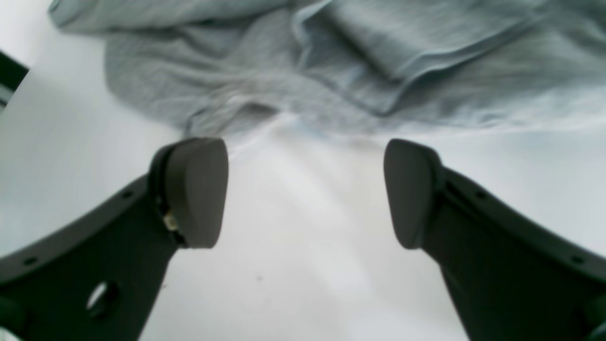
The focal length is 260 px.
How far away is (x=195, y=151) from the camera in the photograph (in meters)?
0.078

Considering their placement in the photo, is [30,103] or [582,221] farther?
[30,103]

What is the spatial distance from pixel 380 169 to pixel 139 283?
0.113 meters

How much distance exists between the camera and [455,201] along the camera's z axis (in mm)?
68

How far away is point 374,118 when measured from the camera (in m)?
0.131

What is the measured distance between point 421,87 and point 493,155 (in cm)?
4.6

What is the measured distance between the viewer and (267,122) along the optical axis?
0.518 ft

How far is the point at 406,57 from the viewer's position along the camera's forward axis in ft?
0.392

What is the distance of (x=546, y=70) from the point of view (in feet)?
0.325

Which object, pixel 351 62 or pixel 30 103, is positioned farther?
pixel 30 103

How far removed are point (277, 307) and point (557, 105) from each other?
0.492 ft

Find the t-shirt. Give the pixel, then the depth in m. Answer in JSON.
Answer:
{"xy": [331, 61], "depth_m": 0.145}

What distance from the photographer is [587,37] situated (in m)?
0.108

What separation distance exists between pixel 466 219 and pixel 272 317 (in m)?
0.109

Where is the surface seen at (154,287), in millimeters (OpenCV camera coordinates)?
(-41, 32, 71)

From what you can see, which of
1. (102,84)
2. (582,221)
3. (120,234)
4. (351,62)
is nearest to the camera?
(120,234)

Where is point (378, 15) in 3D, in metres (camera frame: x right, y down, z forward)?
(0.039, -0.080, 0.133)

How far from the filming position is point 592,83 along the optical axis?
3.60 inches
